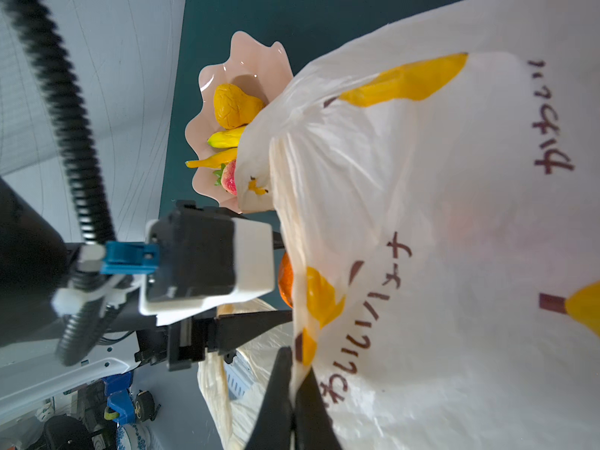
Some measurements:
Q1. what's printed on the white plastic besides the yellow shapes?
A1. brown lettering

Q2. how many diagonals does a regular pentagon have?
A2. a regular pentagon has five diagonals.

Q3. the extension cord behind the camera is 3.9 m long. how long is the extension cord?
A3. the extension cord is 3.9 m long.

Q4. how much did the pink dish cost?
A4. i can't tell what it cost from a photo.

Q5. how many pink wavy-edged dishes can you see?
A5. one

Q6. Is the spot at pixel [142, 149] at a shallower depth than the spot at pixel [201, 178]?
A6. No.

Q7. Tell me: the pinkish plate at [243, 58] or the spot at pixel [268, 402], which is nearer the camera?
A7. Measured from the camera, the closer of the pinkish plate at [243, 58] and the spot at pixel [268, 402] is the spot at pixel [268, 402].

